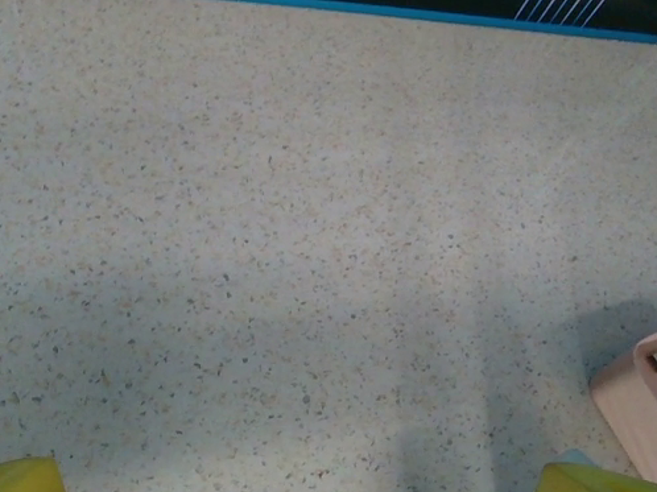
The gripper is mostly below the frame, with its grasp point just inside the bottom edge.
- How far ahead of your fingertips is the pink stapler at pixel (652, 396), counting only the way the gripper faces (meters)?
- 0.168 meters
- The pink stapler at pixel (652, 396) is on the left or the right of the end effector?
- right
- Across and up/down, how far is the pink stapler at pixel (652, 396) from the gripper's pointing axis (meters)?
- right 0.200 meters; down 0.106 meters
